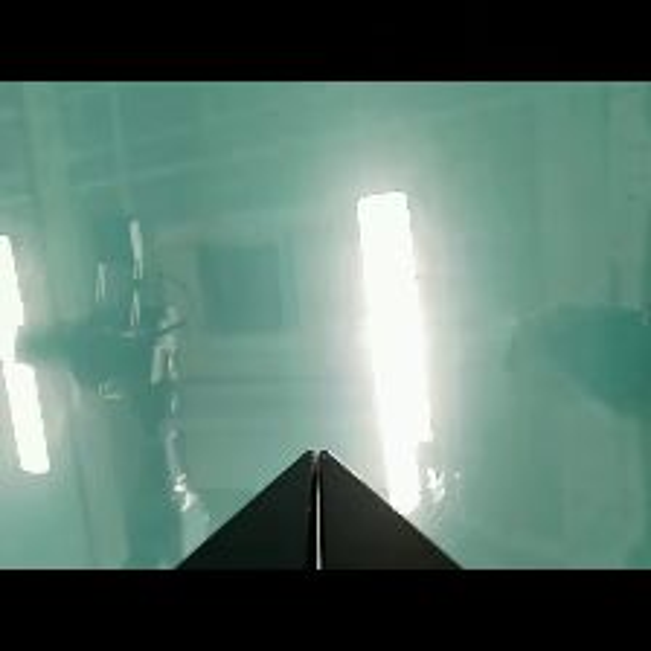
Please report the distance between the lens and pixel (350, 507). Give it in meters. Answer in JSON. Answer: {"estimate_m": 0.128}
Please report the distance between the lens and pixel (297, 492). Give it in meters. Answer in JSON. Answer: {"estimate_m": 0.137}
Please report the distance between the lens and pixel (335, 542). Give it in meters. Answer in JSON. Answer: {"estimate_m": 0.117}
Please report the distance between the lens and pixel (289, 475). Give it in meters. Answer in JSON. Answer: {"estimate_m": 0.146}
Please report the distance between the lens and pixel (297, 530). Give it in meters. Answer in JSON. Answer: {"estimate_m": 0.126}
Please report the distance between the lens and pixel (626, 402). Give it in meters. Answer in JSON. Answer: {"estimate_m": 0.239}
